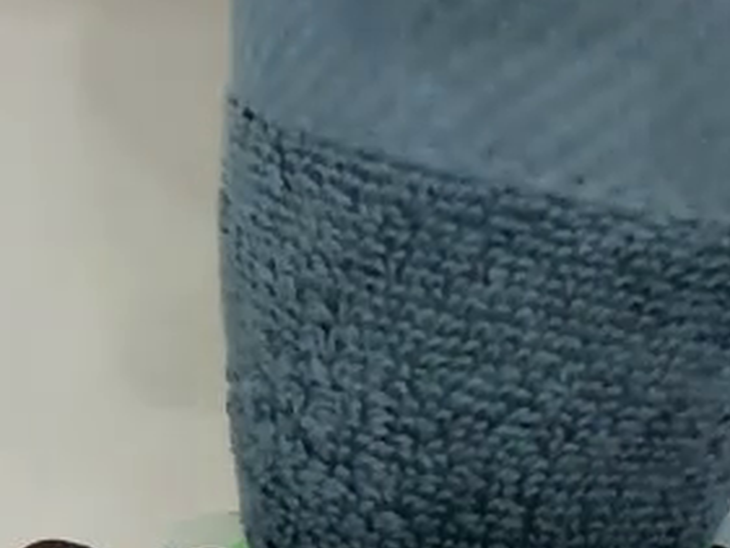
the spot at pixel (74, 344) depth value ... 36 cm
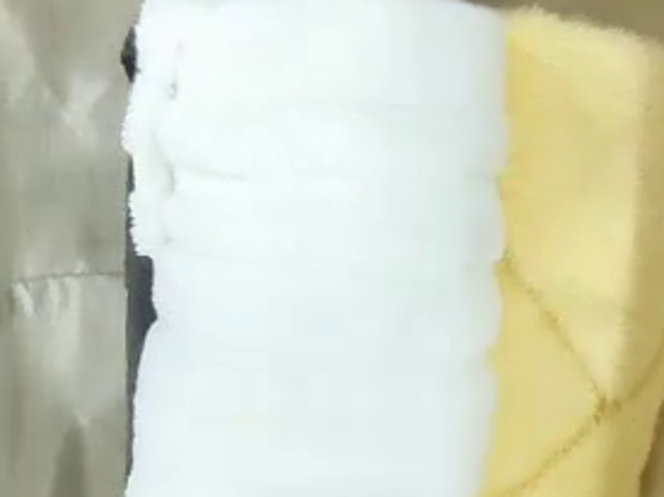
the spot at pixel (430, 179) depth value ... 16 cm
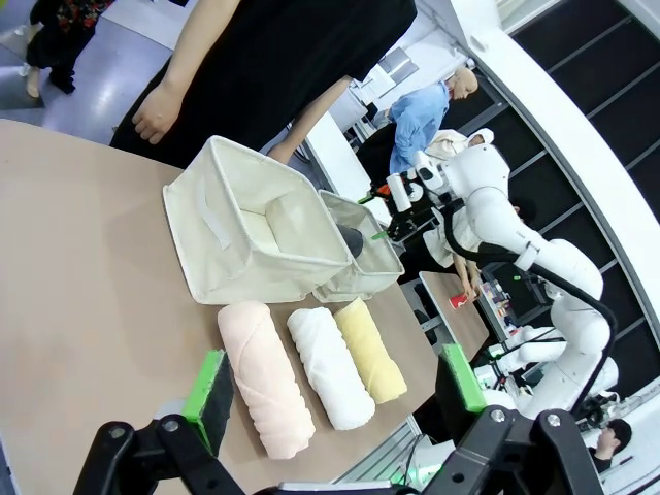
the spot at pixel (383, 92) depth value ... 364 cm
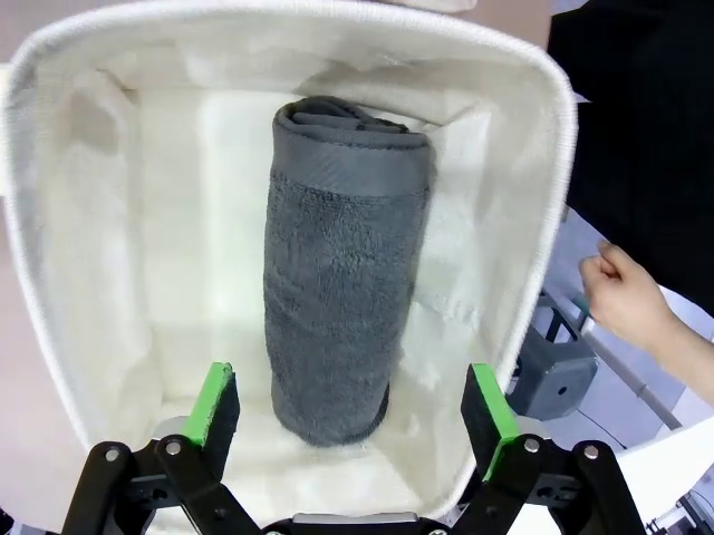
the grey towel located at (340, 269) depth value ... 19 cm
